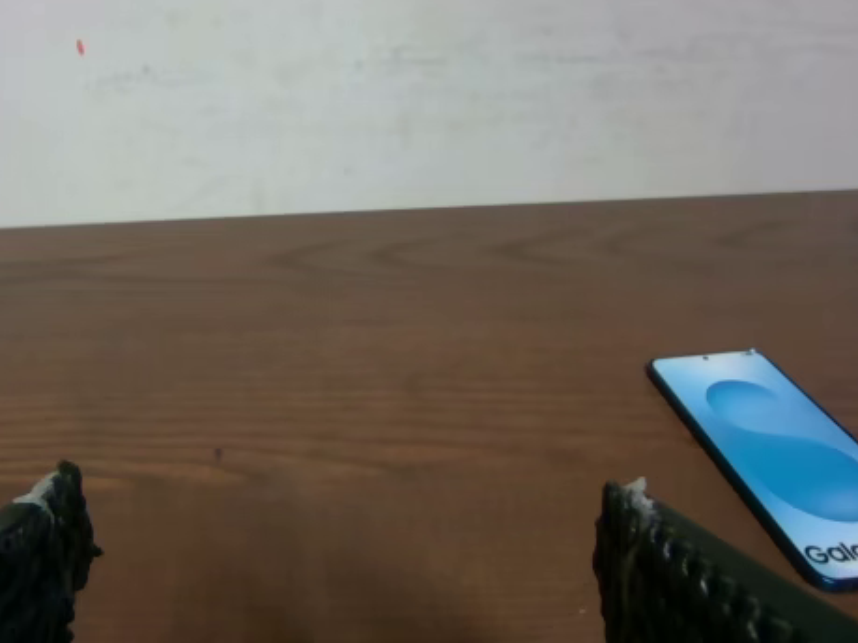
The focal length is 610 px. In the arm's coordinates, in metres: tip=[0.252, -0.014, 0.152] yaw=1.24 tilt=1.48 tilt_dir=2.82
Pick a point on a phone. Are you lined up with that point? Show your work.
Phone: pixel (849, 522)
Going straight down, the gripper lands: below the image
Gap right in the image ≈ 0.224 m
Gap up in the image ≈ 0.121 m
Image right, in the arm's axes = (cos(yaw), sin(yaw)) = (cos(1.24), sin(1.24)) = (0.325, 0.946)
Image up, in the arm's axes = (-sin(yaw), cos(yaw)) = (-0.946, 0.325)
Move = gap right · image right + gap up · image up = 0.224 · (0.325, 0.946) + 0.121 · (-0.946, 0.325) = (-0.042, 0.251) m
Goal = tip + move = (0.252, -0.014) + (-0.042, 0.251) = (0.210, 0.237) m
Distance to move = √((-0.042)² + 0.251²) = 0.254 m
Lined up (within 0.02 m)? 0.254 ≥ 0.02, so no
